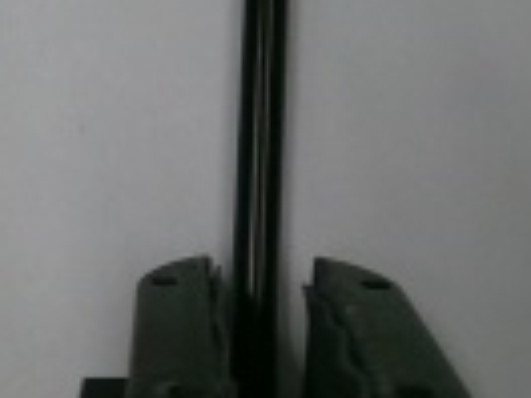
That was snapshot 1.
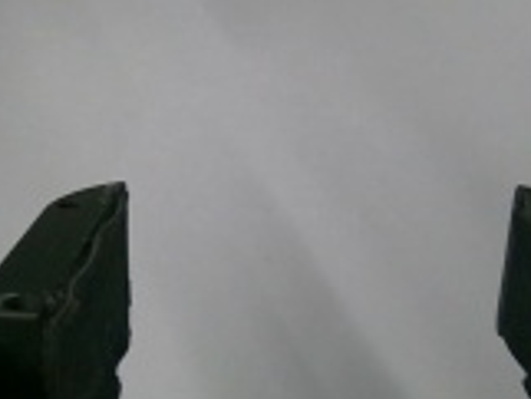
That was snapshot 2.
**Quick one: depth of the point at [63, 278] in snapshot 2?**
approximately 7.6 cm

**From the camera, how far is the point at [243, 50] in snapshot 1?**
approximately 11.8 cm

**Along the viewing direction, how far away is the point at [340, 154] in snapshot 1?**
approximately 11.7 cm

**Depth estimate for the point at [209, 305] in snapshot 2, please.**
approximately 18.0 cm

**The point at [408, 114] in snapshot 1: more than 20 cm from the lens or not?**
no

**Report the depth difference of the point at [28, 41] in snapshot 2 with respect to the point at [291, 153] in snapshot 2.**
approximately 3.4 cm

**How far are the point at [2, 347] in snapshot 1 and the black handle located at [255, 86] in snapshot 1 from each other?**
approximately 4.7 cm

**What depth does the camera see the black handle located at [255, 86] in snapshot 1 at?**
approximately 11.6 cm

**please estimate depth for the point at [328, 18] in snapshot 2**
approximately 22.3 cm

